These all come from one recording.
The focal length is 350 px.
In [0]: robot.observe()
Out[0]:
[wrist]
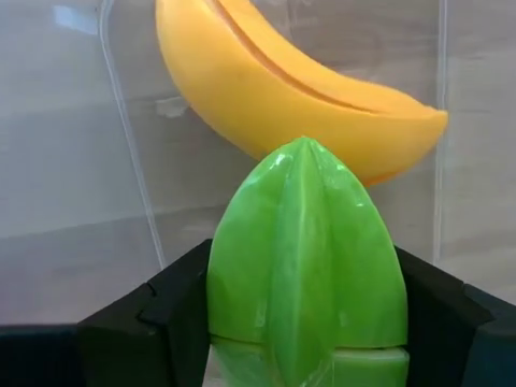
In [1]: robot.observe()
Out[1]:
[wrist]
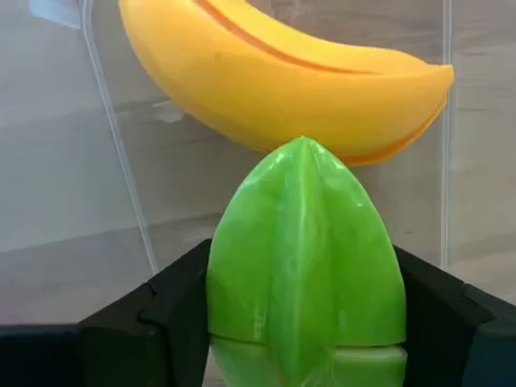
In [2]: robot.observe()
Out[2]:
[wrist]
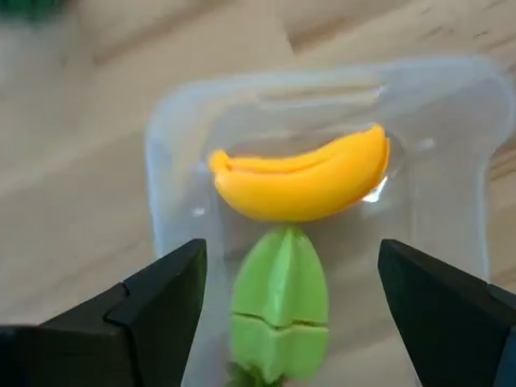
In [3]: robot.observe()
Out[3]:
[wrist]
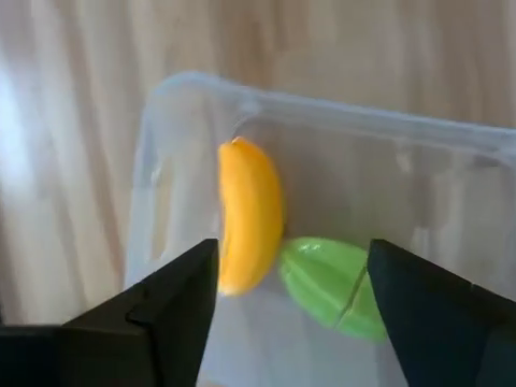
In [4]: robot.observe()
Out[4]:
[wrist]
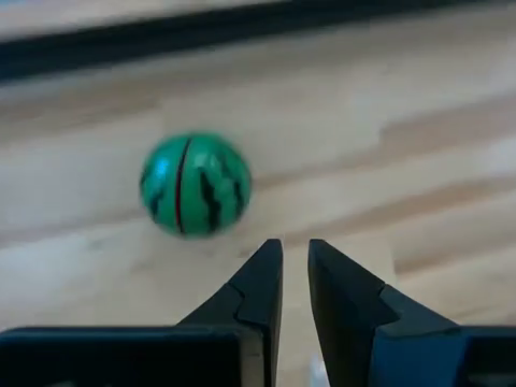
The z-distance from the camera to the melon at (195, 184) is 7 inches.
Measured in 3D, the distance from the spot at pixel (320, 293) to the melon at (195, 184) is 4 inches.
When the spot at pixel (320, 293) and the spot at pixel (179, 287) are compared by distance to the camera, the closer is the spot at pixel (320, 293).
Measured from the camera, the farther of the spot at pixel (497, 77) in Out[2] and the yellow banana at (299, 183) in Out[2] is the spot at pixel (497, 77) in Out[2].
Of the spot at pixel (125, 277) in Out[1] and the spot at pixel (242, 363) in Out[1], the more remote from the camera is the spot at pixel (125, 277) in Out[1].
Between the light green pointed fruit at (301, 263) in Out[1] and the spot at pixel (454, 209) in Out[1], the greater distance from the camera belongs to the spot at pixel (454, 209) in Out[1].
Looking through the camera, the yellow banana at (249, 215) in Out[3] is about 8 inches away.
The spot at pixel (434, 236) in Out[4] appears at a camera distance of 10 inches.
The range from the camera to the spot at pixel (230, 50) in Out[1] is 3 inches.
